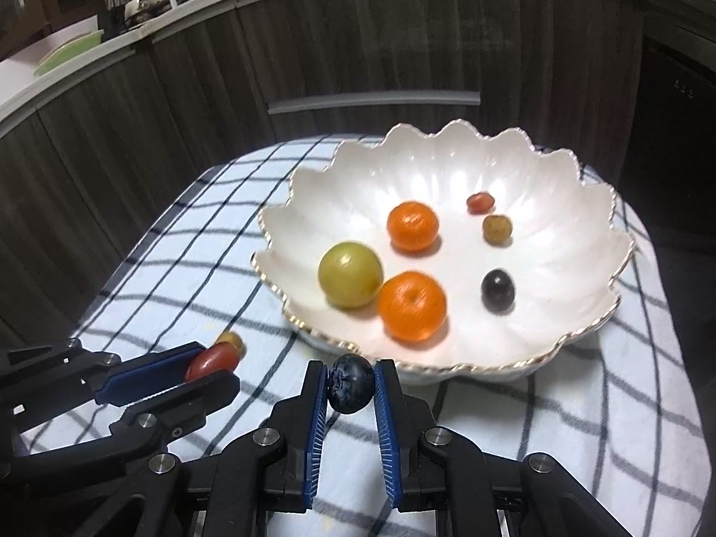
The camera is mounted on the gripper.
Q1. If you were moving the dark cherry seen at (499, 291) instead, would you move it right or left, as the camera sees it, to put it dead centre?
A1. Left.

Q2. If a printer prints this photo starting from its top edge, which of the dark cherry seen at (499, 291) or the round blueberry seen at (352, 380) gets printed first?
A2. The dark cherry.

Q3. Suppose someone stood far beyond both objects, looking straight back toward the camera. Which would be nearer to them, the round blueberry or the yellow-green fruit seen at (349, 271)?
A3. The yellow-green fruit.

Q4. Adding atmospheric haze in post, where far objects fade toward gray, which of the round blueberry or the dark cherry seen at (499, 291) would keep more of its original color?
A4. The round blueberry.

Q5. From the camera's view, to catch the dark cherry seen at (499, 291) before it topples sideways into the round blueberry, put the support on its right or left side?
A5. Left.

